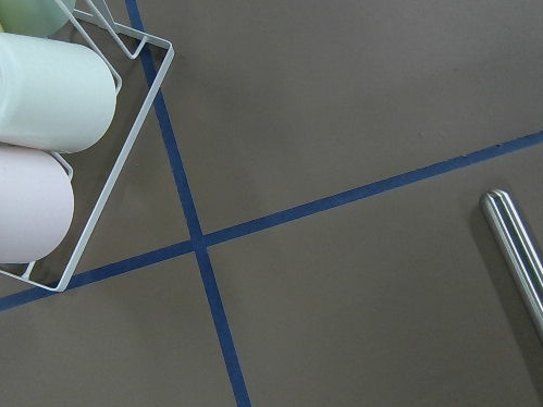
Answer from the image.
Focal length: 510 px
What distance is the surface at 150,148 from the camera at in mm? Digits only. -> 423
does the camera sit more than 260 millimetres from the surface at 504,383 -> Yes
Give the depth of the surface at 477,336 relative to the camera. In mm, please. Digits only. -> 393
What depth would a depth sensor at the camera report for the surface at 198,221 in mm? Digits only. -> 410
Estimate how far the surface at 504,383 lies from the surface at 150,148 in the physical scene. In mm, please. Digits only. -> 333
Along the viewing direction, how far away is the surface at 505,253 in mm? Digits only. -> 405
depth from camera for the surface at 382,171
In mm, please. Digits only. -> 422
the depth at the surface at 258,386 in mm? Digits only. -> 382
